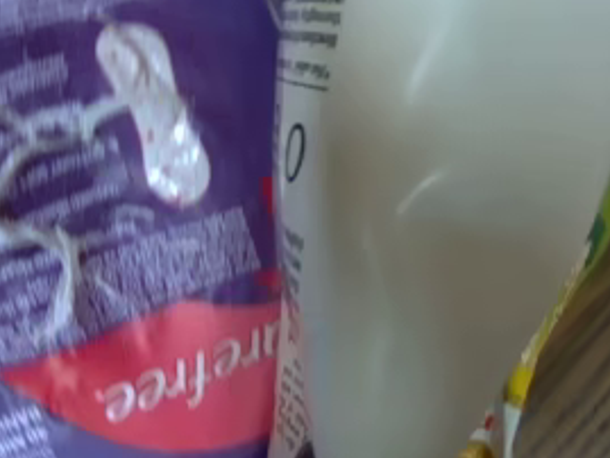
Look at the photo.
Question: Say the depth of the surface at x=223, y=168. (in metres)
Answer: about 0.139 metres

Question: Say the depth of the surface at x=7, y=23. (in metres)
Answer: about 0.137 metres

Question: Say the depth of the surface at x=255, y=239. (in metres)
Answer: about 0.139 metres

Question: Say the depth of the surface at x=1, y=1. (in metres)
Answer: about 0.137 metres

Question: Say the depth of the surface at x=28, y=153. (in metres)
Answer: about 0.136 metres

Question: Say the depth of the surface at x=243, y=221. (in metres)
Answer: about 0.139 metres

